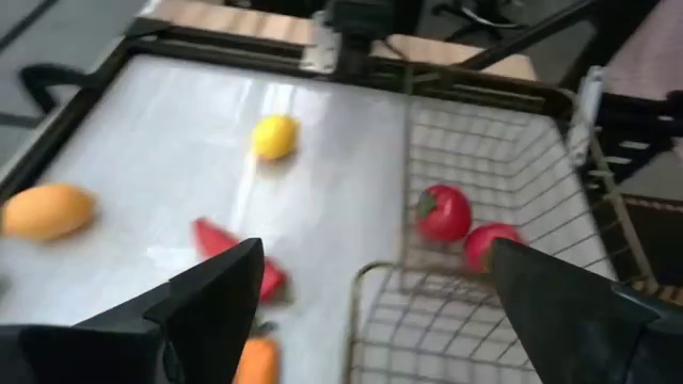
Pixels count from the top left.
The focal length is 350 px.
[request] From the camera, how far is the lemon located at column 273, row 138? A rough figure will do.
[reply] 440 mm
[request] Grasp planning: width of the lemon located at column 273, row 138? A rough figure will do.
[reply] 54 mm
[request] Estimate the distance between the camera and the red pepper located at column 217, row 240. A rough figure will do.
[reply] 365 mm
